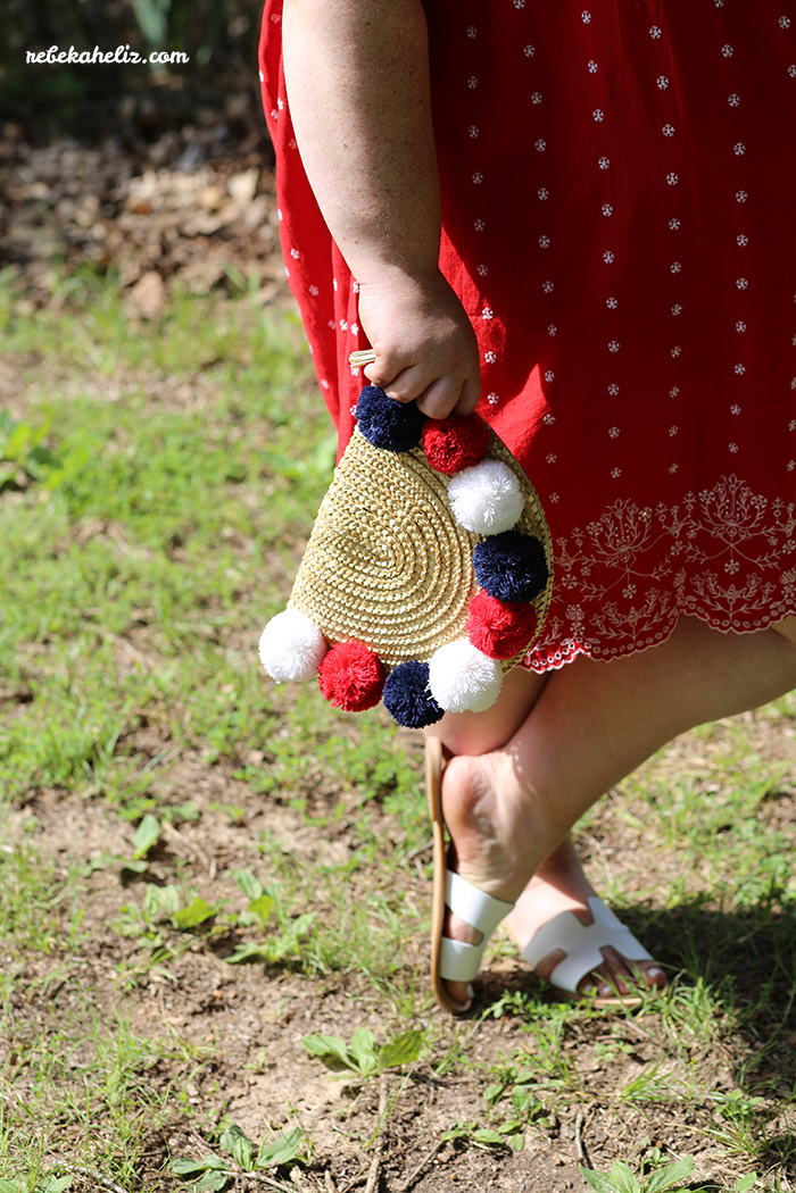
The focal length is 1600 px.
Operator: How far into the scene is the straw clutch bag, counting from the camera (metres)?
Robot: 1.29 meters
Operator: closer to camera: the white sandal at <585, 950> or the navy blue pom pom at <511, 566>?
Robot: the navy blue pom pom
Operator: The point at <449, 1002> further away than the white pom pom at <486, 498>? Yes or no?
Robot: yes
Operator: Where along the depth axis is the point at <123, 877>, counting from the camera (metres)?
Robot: 1.72 meters
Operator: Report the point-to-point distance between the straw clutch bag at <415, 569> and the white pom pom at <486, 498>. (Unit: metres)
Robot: 0.10 meters
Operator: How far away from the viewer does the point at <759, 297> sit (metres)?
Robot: 1.28 meters
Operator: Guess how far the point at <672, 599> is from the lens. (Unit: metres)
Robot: 1.37 meters
